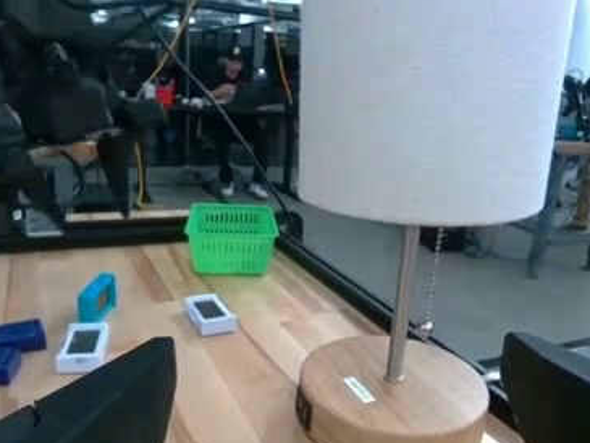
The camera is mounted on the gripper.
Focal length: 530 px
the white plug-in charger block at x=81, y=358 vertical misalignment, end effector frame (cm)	down: 15.5
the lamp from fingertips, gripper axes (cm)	right: 5.3, then up: 6.5, then forward: 17.7
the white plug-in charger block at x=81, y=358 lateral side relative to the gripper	left
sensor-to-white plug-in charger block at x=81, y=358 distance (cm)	42.6
